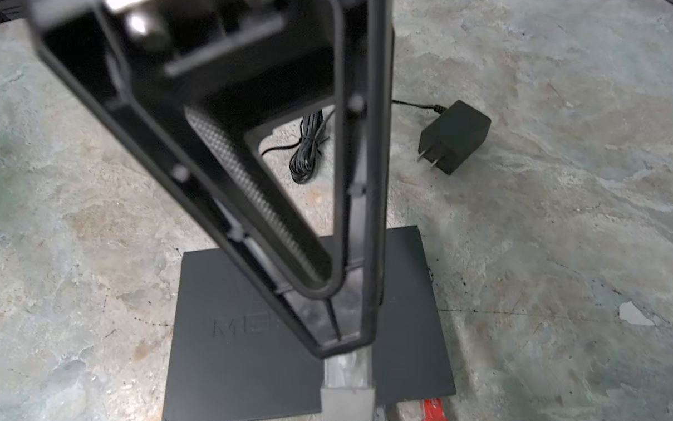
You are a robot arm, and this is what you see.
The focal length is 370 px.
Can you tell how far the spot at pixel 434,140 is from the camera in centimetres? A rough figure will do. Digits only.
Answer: 30
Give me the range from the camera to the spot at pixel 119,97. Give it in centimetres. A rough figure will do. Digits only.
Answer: 7
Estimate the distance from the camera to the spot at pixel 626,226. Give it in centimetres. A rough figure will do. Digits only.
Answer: 27
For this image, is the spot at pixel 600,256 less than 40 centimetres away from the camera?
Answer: Yes.
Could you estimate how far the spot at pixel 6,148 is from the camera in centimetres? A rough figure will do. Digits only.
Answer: 35
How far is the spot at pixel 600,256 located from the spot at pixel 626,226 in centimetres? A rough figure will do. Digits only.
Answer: 4
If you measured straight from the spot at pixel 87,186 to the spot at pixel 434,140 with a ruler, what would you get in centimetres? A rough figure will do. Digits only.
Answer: 29
